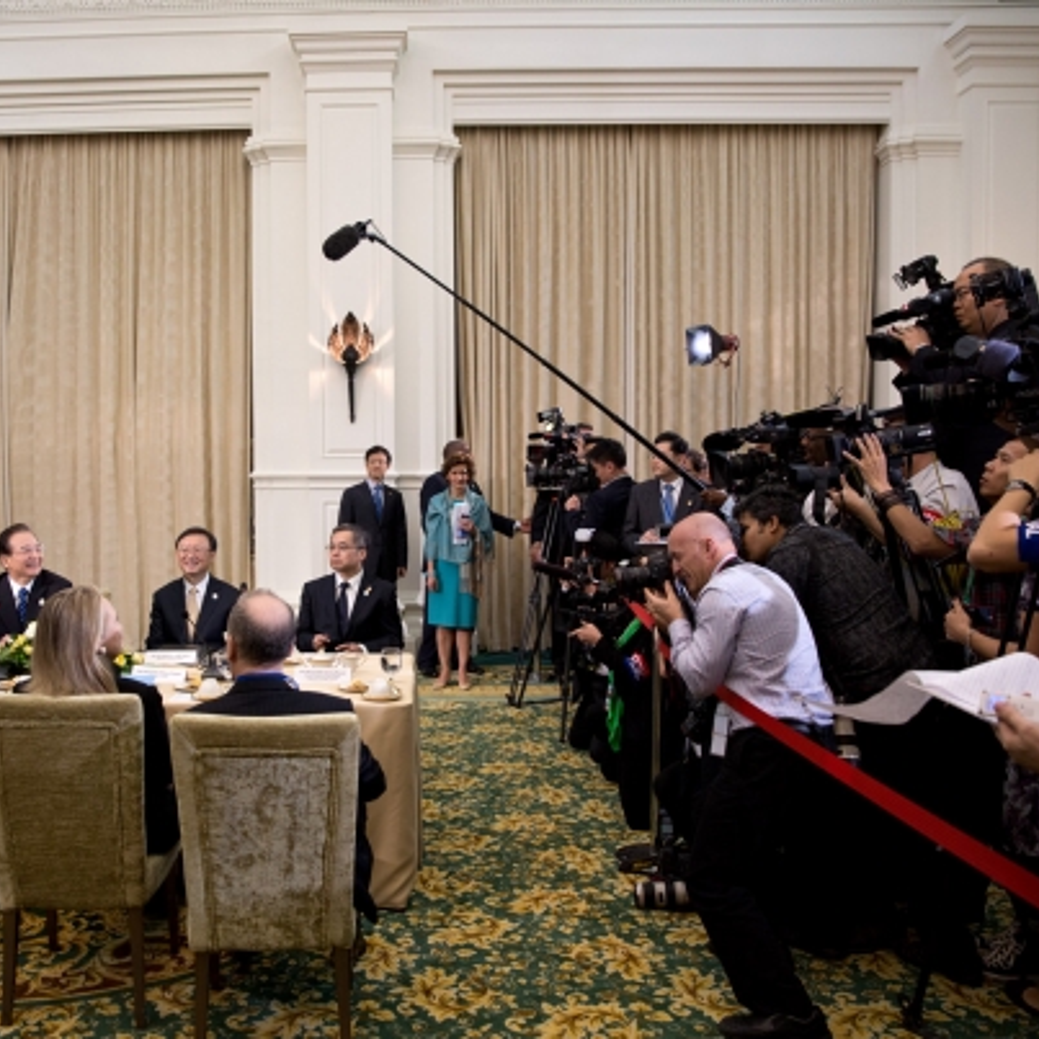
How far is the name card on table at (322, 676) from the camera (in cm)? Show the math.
Edge pixels: (293, 674), (351, 675)
Actual size: about 19.7 cm
Size in the image = sqrt((351 - 293)^2 + (675 - 674)^2) = 58 px
Focal length: about 1070 px
Distance from the camera = focal length * actual size / size in the image = 1070 * 19.7 / 58 = 363.4 cm
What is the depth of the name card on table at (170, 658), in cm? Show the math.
Edge pixels: (143, 657), (198, 656)
Actual size: about 20.9 cm
Size in the image = sqrt((198 - 143)^2 + (657 - 656)^2) = 55 px
Distance from the camera = focal length * actual size / size in the image = 1070 * 20.9 / 55 = 406.6 cm
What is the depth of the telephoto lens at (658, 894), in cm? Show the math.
Edge pixels: (633, 892), (689, 895)
Actual size: about 17.6 cm
Size in the image = sqrt((689 - 633)^2 + (895 - 892)^2) = 56 px
Distance from the camera = focal length * actual size / size in the image = 1070 * 17.6 / 56 = 336.3 cm
